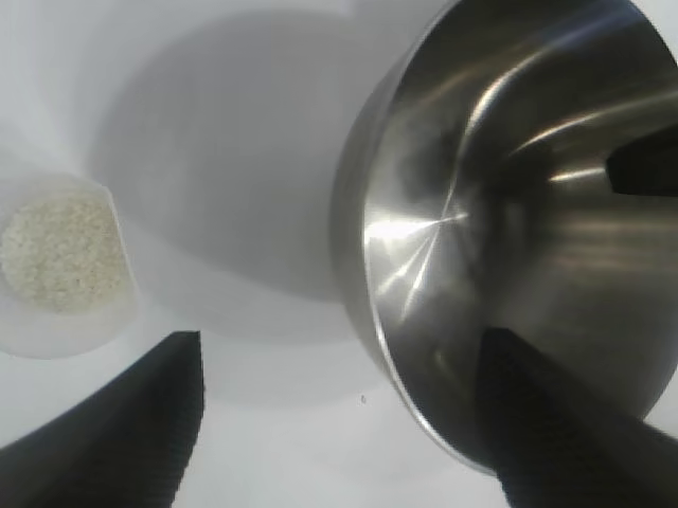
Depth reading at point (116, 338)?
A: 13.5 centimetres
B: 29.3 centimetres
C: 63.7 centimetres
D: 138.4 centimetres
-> B
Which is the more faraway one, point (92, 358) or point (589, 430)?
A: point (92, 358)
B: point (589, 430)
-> A
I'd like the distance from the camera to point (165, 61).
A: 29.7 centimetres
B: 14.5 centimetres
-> A
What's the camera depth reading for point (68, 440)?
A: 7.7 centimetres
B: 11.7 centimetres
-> A
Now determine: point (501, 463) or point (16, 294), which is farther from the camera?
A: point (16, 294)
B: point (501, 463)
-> A
